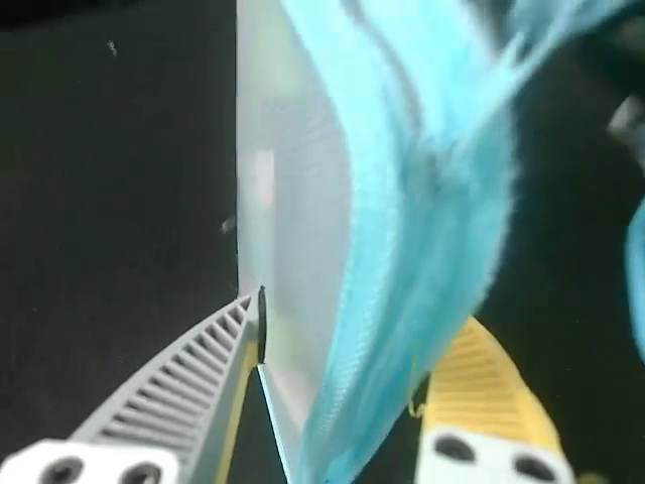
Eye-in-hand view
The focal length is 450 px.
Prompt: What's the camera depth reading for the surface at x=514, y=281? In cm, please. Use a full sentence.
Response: In camera coordinates, the surface at x=514, y=281 has a depth of 31.1 cm.

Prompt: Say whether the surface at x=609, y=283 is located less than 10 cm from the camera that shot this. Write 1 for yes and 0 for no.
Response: 0

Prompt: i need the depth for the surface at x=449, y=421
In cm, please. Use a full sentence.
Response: The camera is separated from the surface at x=449, y=421 by 8.3 cm.

